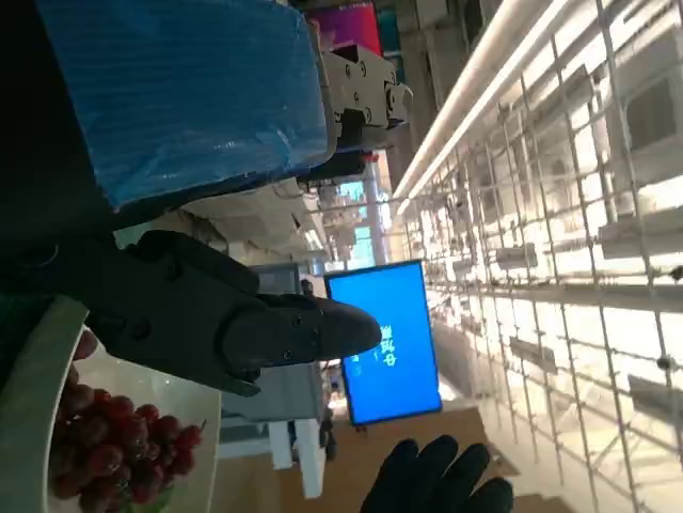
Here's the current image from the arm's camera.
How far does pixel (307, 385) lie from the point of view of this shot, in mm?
It's about 1118 millimetres away.
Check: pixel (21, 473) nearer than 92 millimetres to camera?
No.
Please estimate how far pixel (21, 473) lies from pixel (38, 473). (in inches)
Close to 0.3 inches.
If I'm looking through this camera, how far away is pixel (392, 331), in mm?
Maybe 1507 millimetres.
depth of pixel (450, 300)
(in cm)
I'd say 599.8 centimetres.
